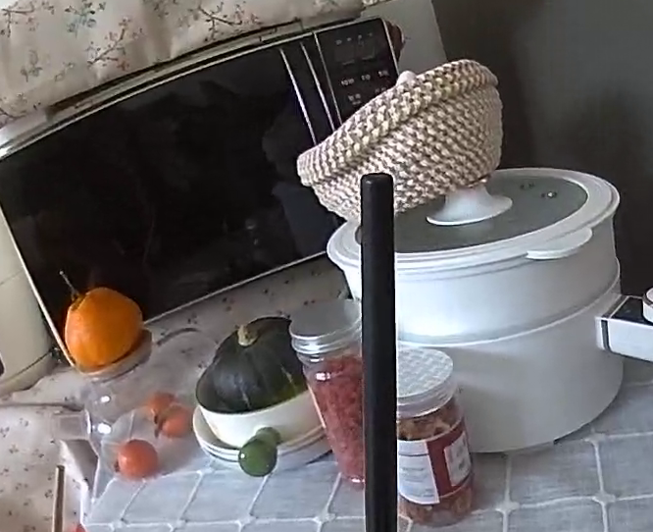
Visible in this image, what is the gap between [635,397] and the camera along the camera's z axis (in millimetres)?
460

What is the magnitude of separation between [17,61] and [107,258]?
0.241 meters

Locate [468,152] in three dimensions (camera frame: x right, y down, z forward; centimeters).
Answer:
(10.1, -8.7, 43.3)

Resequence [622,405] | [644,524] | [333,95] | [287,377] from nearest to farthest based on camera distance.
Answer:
[644,524] → [622,405] → [287,377] → [333,95]

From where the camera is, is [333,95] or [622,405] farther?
[333,95]

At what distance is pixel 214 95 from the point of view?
61.1 cm

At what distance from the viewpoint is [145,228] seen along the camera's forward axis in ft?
2.086

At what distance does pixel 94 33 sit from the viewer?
0.550 meters

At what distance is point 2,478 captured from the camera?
646 millimetres

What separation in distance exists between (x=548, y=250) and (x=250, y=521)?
12.58 inches

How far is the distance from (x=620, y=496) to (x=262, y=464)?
274mm

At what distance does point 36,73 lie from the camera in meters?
0.539

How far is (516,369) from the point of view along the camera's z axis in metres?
0.408

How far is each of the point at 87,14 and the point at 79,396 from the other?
434 millimetres

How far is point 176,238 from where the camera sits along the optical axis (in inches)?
25.51

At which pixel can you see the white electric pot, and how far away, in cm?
[500, 328], 39.9 cm

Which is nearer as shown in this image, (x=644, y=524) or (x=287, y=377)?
(x=644, y=524)

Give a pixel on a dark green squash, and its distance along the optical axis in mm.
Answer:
[255, 372], 521 mm

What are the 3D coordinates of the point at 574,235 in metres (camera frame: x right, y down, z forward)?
(0.159, -0.026, 0.374)
